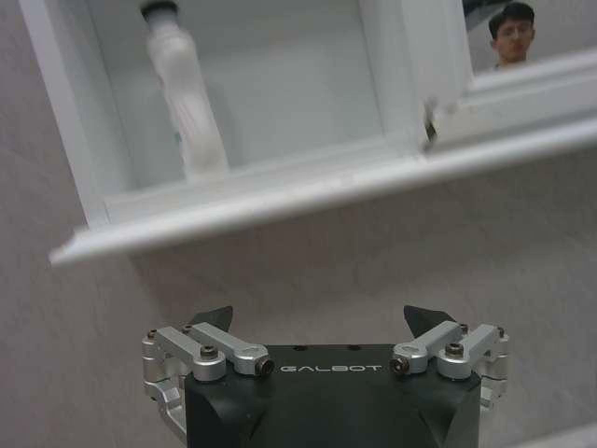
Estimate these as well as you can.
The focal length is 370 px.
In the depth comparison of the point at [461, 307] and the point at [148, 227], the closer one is the point at [148, 227].
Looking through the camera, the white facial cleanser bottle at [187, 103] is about 31.3 centimeters away.
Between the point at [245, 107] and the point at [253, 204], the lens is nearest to the point at [253, 204].
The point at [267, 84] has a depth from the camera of 38.7 centimeters.
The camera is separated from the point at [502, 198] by 41.6 centimeters.
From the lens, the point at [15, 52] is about 36.0 centimeters away.
